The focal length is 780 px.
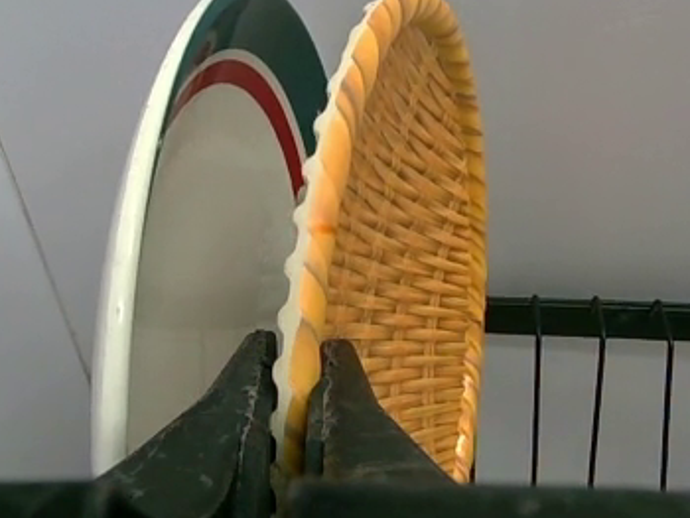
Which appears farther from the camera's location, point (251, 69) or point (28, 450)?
point (28, 450)

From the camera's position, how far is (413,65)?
0.620 ft

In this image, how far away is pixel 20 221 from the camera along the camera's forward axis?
12.13 inches

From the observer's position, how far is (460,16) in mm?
251

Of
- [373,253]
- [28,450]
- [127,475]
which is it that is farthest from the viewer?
[28,450]

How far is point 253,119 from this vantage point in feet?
0.739

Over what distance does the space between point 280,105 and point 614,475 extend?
248 mm

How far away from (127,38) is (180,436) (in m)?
0.202

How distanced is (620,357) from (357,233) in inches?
7.44

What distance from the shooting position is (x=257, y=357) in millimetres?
129

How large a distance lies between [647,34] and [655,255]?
0.288ft

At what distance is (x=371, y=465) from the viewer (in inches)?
3.32

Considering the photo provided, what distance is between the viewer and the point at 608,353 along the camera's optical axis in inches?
12.83

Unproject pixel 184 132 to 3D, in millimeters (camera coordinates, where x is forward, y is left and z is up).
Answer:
(189, 39, 31)

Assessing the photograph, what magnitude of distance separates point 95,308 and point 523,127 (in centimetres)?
19.5

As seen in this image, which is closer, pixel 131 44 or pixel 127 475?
pixel 127 475

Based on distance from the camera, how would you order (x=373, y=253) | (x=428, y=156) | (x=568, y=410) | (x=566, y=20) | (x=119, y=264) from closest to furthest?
(x=119, y=264), (x=373, y=253), (x=428, y=156), (x=566, y=20), (x=568, y=410)

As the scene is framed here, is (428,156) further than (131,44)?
No

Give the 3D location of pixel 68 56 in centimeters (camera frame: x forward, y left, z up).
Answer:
(26.8, 9.7, 7.1)

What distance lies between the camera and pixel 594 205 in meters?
0.287

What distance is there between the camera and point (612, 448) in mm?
357

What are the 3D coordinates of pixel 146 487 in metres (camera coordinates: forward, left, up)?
(0.077, 0.020, -0.023)

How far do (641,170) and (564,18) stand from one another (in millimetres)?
64
